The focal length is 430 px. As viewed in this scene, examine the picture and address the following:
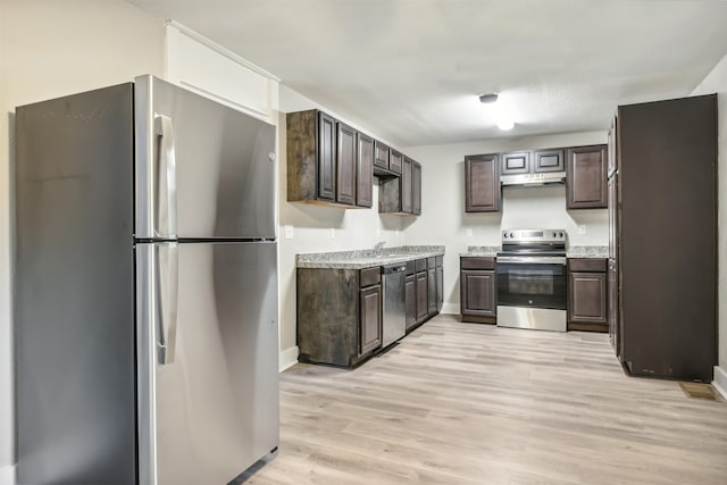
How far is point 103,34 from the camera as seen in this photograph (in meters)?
2.29

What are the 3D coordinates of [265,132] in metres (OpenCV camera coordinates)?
(-0.47, -0.52, 2.06)

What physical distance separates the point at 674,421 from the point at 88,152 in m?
3.33

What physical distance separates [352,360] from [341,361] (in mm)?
100

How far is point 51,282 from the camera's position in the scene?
179 centimetres

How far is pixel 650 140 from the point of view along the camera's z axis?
11.0 feet

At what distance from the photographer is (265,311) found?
2049 millimetres

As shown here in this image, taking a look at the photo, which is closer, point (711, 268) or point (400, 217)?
point (711, 268)

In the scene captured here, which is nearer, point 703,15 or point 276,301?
point 276,301

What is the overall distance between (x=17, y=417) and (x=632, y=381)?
12.6 ft

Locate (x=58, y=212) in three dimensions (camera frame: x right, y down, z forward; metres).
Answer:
(-1.23, -0.12, 1.75)

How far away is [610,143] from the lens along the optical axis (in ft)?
13.3

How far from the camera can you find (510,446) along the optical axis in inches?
89.9

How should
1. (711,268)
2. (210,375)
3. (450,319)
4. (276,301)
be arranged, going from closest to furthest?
(210,375), (276,301), (711,268), (450,319)

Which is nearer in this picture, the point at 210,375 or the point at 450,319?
the point at 210,375

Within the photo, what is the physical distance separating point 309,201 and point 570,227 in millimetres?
3618

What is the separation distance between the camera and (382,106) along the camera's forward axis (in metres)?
4.35

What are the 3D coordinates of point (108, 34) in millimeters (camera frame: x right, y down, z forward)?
(-1360, -1108, 2312)

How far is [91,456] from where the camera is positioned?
1.66m

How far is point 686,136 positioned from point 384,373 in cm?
294

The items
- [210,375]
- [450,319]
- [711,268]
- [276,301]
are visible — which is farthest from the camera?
[450,319]

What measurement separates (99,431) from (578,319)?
4880mm

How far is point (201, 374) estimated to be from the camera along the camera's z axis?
1.73 meters
